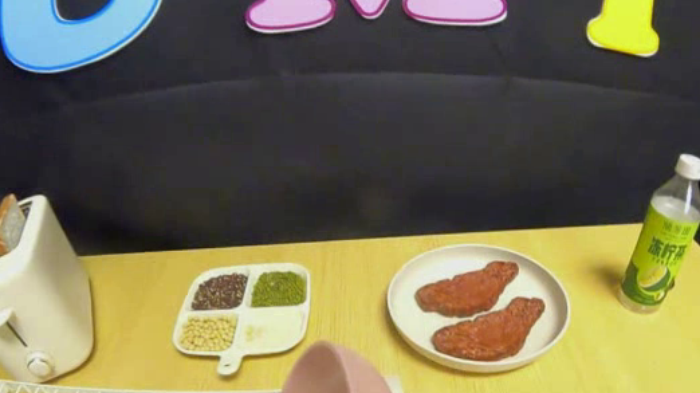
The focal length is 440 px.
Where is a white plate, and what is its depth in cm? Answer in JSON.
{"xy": [452, 259], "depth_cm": 53.6}
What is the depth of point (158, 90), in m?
0.457
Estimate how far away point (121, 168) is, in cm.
51.1
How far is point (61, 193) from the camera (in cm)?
50.6
